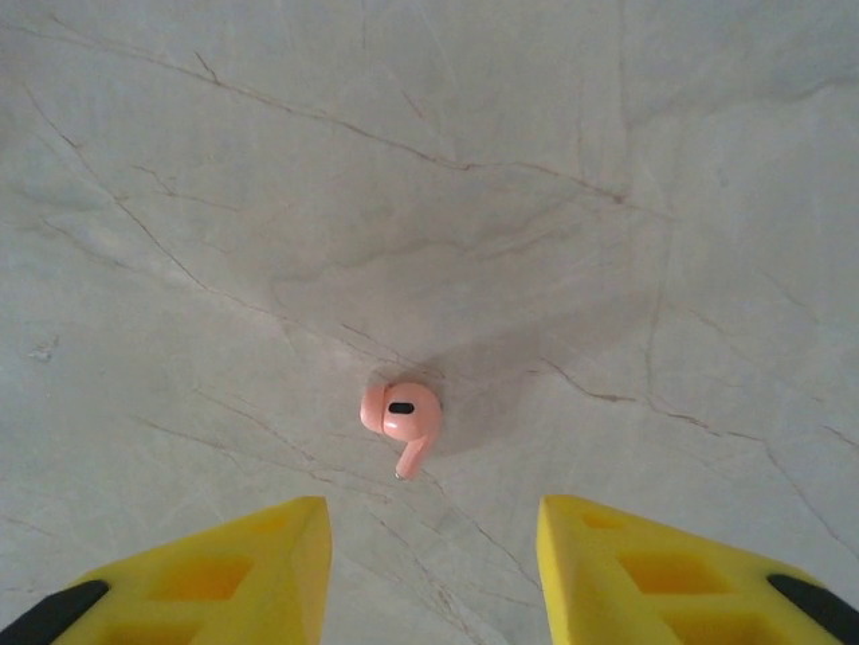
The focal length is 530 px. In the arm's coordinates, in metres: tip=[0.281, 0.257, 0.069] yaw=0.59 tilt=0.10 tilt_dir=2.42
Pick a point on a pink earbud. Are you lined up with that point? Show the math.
Pink earbud: pixel (400, 418)
Spot straight below the gripper: (434, 388)
Gap right in the picture ≈ -0.009 m
Gap up in the picture ≈ -0.006 m
Picture right, in the arm's axes = (cos(yaw), sin(yaw)) = (cos(0.59), sin(0.59)) = (0.831, 0.556)
Picture up, in the arm's axes = (-sin(yaw), cos(yaw)) = (-0.556, 0.831)
Move = gap right × picture right + gap up × picture up = -0.009 × (0.831, 0.556) + (-0.006) × (-0.556, 0.831) = (-0.004, -0.010) m
Target = tip + move = (0.281, 0.257) + (-0.004, -0.010) = (0.277, 0.247) m
Length of the move = √((-0.004)² + (-0.010)²) = 0.011 m
Lined up (within 0.02 m)? 0.011 < 0.02, so yes
